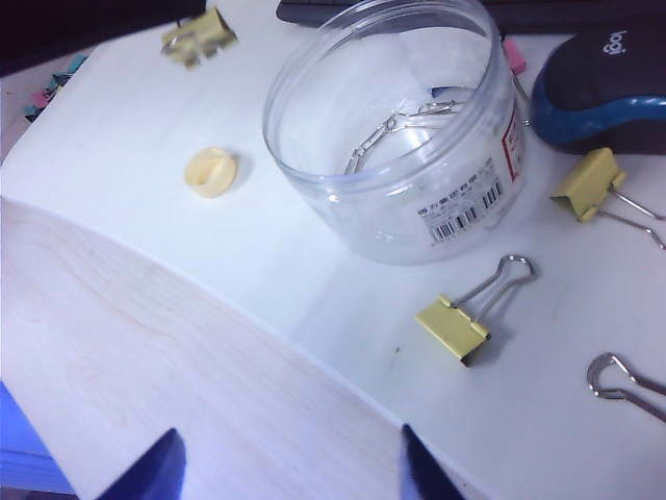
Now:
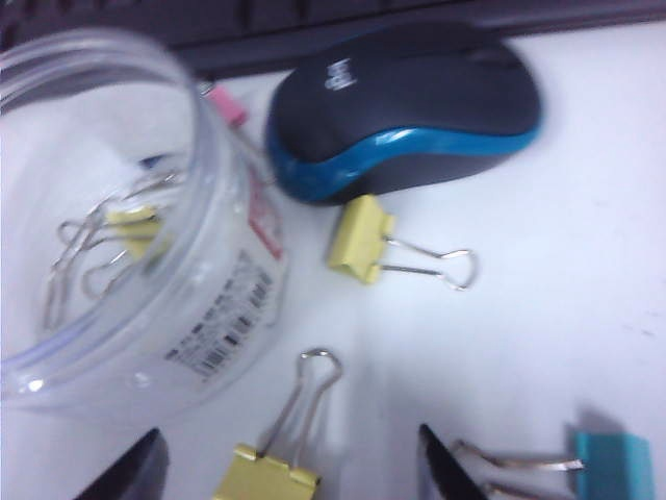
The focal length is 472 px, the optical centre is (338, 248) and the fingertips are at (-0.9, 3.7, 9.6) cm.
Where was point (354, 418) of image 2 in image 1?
[531, 311]
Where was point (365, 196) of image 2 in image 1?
[605, 148]
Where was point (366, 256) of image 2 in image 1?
[589, 199]
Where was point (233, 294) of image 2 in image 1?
[473, 187]
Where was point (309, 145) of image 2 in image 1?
[570, 96]
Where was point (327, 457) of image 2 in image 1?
[500, 330]
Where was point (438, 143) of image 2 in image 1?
out of view
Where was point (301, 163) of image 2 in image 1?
[559, 109]
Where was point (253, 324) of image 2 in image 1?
[478, 218]
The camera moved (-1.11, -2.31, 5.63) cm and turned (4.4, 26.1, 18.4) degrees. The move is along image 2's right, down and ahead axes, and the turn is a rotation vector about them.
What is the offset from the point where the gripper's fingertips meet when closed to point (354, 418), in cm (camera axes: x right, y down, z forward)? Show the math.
Same point in image 1: (531, 311)
Lens distortion: small
With the camera's turn undone = (531, 311) rotated by (-4.4, -26.1, -18.4) degrees = (325, 315)
Parallax in y = 315 − 418 = -103 px
Pixels from centre = 315 − 248 = 67 px
Depth = (focal length × move down − pixels from centre × move ahead) ÷ parallax = (472 × (-2.31) − 67 × 5.63) ÷ (-103) = (-1090.32 − 377.21) ÷ (-103) = -1467.53 ÷ (-103) = 14.2 cm
Right of the camera = (x − centre x) × depth ÷ focal length = (354 − 338) × 14.2 ÷ 472 = 0.5 cm
Down from the camera = (y − centre y) × depth ÷ focal length = (418 − 248) × 14.2 ÷ 472 = 5.1 cm
From the fingertips = (right, down, depth) − fingertips = (0.5, 5.1, 14.2) − (-0.9, 3.7, 9.6) = (1.4, 1.4, 4.6) cm
Between the fingers? no
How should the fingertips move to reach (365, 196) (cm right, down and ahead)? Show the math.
Same point in image 1: (605, 148)
Lens distortion: small
With the camera's turn undone = (605, 148) rotated by (-4.4, -26.1, -18.4) degrees = (335, 158)
Parallax in y = 158 − 196 = -38 px
Pixels from centre = 158 − 248 = -90 px
Depth = (focal length × move down − pixels from centre × move ahead) ÷ parallax = (472 × (-2.31) − (-90) × 5.63) ÷ (-38) = (-1090.32 − (-506.7)) ÷ (-38) = -583.62 ÷ (-38) = 15.4 cm
Right of the camera = (x − centre x) × depth ÷ focal length = (365 − 338) × 15.4 ÷ 472 = 0.9 cm
Down from the camera = (y − centre y) × depth ÷ focal length = (196 − 248) × 15.4 ÷ 472 = -1.7 cm
From the fingertips = (right, down, depth) − fingertips = (0.9, -1.7, 15.4) − (-0.9, 3.7, 9.6) = (1.8, -5.4, 5.8) cm
Between the fingers? no
